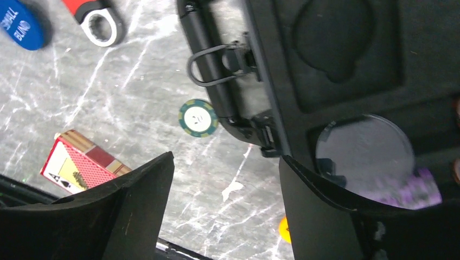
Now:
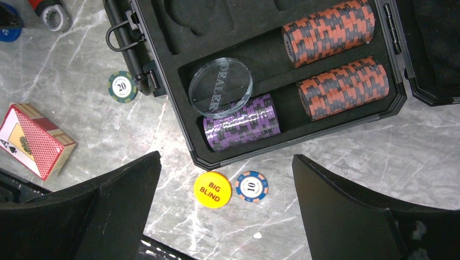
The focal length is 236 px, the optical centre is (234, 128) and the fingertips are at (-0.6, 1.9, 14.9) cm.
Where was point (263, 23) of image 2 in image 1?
[450, 82]
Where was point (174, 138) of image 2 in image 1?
[261, 178]
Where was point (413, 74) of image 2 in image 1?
out of view
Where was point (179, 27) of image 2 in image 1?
[310, 69]
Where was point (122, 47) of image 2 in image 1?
[209, 81]
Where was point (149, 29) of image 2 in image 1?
[273, 77]
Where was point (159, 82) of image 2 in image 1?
[276, 142]
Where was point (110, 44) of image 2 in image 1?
[192, 75]
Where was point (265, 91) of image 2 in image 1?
[422, 165]
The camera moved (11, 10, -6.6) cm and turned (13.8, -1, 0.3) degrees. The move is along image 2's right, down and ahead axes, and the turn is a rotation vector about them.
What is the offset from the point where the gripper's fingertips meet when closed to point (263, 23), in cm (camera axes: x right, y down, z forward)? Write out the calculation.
Match in image 1: (450, 82)
Lens distortion: small
Without the rotation = (450, 82) rotated by (-13.8, 1, -0.3) degrees = (454, 138)
Disparity in x = 454 - 263 = 191 px
Pixels from centre = 454 - 234 = 220 px
Depth = (focal length * move right - pixels from centre * move ahead) / disparity = (236 * 11 - 220 * (-6.6)) / 191 = (2596 - (-1452)) / 191 = 4048 / 191 = 21.2 cm
Right of the camera = (x - centre x) * depth / focal length = (263 - 234) * 21.2 / 236 = 2.6 cm
Down from the camera = (y - centre y) * depth / focal length = (23 - 128) * 21.2 / 236 = -9.4 cm
From the fingertips = (right, down, depth) - fingertips = (2.6, -9.4, 21.2) - (-0.6, 1.9, 14.9) = (3.2, -11.3, 6.3) cm
Is that point where the fingertips would close? no
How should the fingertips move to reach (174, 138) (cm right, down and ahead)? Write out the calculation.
Match in image 1: (261, 178)
Lens distortion: small
Without the rotation = (261, 178) rotated by (-13.8, 1, -0.3) degrees = (268, 242)
Disparity in y = 242 - 138 = 104 px
Pixels from centre = 242 - 128 = 114 px
Depth = (focal length * move down - pixels from centre * move ahead) / disparity = (236 * 10 - 114 * (-6.6)) / 104 = (2360 - (-752.4)) / 104 = 3112.4 / 104 = 29.9 cm
Right of the camera = (x - centre x) * depth / focal length = (174 - 234) * 29.9 / 236 = -7.6 cm
Down from the camera = (y - centre y) * depth / focal length = (138 - 128) * 29.9 / 236 = 1.3 cm
From the fingertips = (right, down, depth) - fingertips = (-7.6, 1.3, 29.9) - (-0.6, 1.9, 14.9) = (-7.0, -0.6, 15.0) cm
Is that point where the fingertips would close? no
